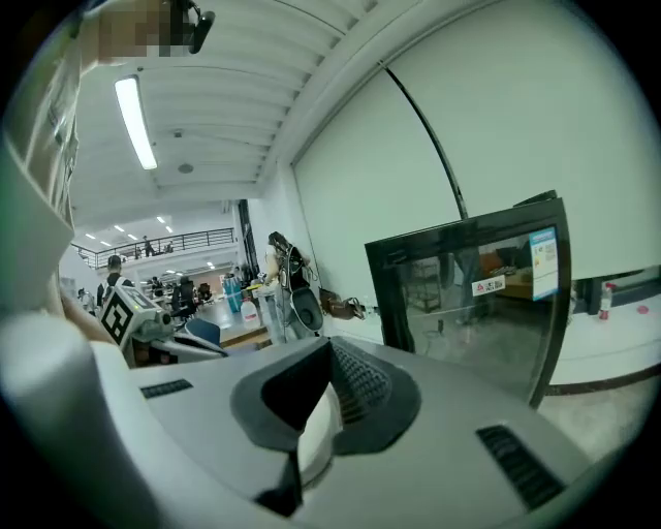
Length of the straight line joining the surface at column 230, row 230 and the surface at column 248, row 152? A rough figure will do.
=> Estimated: 542 cm.
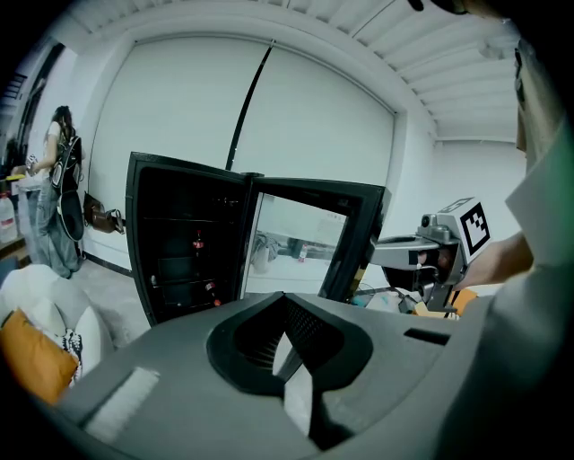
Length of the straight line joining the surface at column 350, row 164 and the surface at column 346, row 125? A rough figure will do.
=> Estimated: 43 cm.
